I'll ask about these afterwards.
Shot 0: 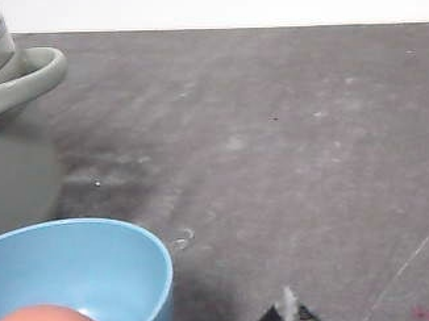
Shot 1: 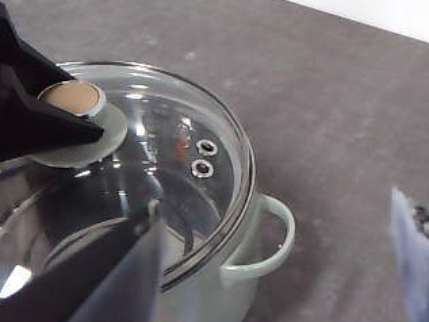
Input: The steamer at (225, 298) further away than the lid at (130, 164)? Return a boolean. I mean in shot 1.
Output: false
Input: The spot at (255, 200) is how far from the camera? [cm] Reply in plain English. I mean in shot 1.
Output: Maybe 44.3 cm.
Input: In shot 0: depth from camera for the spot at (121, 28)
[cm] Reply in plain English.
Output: I'd say 87.0 cm.
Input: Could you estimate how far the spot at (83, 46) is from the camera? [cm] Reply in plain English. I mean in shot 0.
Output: About 81.7 cm from the camera.
